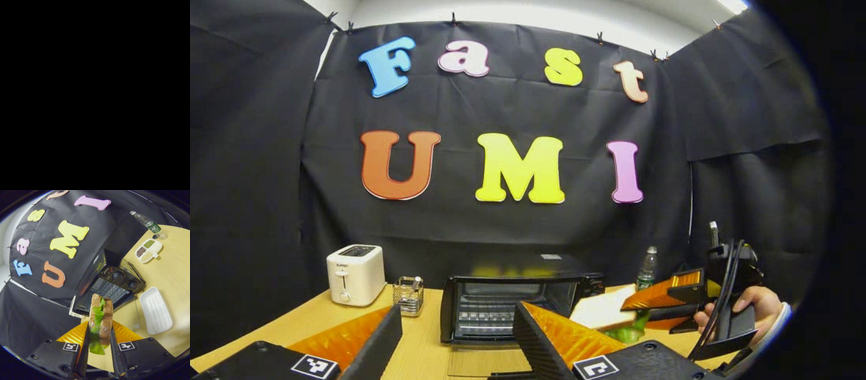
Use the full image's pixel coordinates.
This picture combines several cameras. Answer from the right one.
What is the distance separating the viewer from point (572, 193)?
0.95 meters

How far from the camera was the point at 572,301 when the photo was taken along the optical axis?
47.6 cm

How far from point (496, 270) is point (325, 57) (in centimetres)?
123.6

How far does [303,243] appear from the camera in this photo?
625mm

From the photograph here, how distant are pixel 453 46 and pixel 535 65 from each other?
0.38 metres

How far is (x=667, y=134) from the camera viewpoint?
1.02 meters

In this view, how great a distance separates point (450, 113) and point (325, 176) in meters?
0.56

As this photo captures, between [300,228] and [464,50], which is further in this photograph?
[464,50]

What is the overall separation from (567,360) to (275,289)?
97.9cm

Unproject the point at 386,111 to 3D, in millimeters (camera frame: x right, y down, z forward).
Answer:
(-526, -360, 818)

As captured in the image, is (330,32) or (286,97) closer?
(286,97)

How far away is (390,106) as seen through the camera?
82.4 centimetres

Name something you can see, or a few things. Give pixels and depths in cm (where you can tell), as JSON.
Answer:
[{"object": "white toaster", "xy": [353, 274], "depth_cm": 46.5}, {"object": "black electric oven", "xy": [505, 297], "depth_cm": 62.4}, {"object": "small glass rack", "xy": [408, 294]}]

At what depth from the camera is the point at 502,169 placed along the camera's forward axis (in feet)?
3.03

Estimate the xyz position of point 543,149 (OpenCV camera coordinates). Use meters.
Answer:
(0.064, -0.180, 0.973)

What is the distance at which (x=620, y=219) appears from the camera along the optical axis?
96.2 cm

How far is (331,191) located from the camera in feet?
2.31

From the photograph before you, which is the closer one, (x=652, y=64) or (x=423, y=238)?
(x=423, y=238)
